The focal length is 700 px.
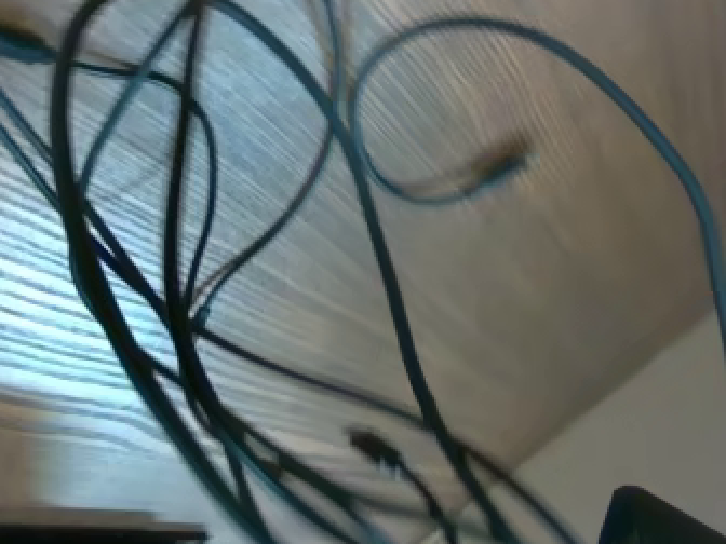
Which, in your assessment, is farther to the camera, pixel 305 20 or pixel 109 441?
pixel 109 441

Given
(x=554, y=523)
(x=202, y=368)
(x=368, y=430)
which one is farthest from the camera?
(x=554, y=523)

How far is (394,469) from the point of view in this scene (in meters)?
0.64

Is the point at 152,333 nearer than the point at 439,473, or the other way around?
the point at 152,333

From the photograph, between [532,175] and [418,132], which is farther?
[532,175]

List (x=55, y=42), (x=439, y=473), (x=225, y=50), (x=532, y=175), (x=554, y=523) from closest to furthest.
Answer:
(x=55, y=42) → (x=225, y=50) → (x=532, y=175) → (x=439, y=473) → (x=554, y=523)

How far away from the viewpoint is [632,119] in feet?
1.40

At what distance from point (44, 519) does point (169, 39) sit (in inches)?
12.53

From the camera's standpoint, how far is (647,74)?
0.40m

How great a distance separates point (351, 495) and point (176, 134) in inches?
17.57

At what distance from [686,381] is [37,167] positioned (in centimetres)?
71.0

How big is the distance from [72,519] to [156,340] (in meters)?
0.17

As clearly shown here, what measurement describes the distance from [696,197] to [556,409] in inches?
10.93

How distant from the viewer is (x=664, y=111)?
43.9 centimetres

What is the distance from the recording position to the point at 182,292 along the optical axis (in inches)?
13.20

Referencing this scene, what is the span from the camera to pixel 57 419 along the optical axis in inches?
13.92

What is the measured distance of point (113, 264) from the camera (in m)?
0.30

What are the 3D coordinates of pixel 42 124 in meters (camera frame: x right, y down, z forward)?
(-0.113, -0.052, 0.237)

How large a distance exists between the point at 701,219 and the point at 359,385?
30.8cm

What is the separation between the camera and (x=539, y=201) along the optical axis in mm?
439

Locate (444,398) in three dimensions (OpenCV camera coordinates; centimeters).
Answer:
(6.4, 10.3, 57.9)

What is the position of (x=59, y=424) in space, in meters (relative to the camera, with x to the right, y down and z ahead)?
(-0.161, 0.081, 0.357)

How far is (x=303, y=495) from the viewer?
579mm
